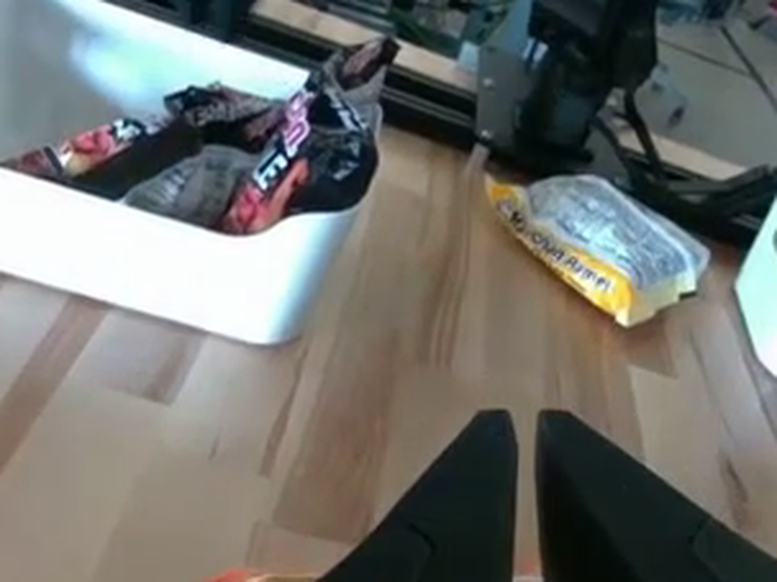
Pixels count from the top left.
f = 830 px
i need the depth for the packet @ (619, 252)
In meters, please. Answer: 0.511m
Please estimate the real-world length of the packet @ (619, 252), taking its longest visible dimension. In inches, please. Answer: 5.1in
